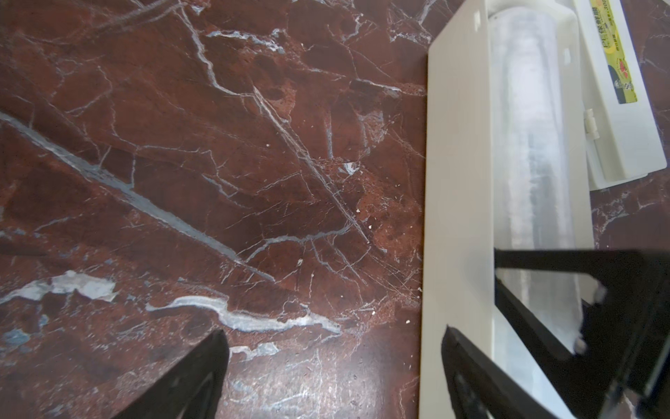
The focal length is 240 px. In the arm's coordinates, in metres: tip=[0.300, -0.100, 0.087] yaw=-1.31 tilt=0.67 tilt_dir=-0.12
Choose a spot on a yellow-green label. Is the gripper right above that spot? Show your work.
Yellow-green label: pixel (610, 41)
Where the gripper would land: (303, 299)
Error right in the image ≈ 0.312 m
Error up in the image ≈ 0.232 m
Image right, in the arm's axes = (cos(yaw), sin(yaw)) = (cos(-1.31), sin(-1.31)) = (0.258, -0.966)
Image up, in the arm's axes = (-sin(yaw), cos(yaw)) = (0.966, 0.258)
Move = error right × image right + error up × image up = 0.312 × (0.258, -0.966) + 0.232 × (0.966, 0.258) = (0.305, -0.242) m
New position = tip + move = (0.300, -0.100) + (0.305, -0.242) = (0.605, -0.342) m
Distance to move = √(0.305² + (-0.242)²) = 0.389 m
Lined up (within 0.02 m)? 0.389 ≥ 0.02, so no
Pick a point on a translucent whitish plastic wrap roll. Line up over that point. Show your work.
Translucent whitish plastic wrap roll: pixel (531, 197)
Where the gripper would land: (303, 299)
Error right in the image ≈ 0.163 m
Error up in the image ≈ 0.069 m
Image right, in the arm's axes = (cos(yaw), sin(yaw)) = (cos(-1.31), sin(-1.31)) = (0.258, -0.966)
Image up, in the arm's axes = (-sin(yaw), cos(yaw)) = (0.966, 0.258)
Move = error right × image right + error up × image up = 0.163 × (0.258, -0.966) + 0.069 × (0.966, 0.258) = (0.109, -0.140) m
New position = tip + move = (0.300, -0.100) + (0.109, -0.140) = (0.409, -0.240) m
Distance to move = √(0.109² + (-0.140)²) = 0.177 m
Already lined up (within 0.02 m)? 0.177 ≥ 0.02, so no
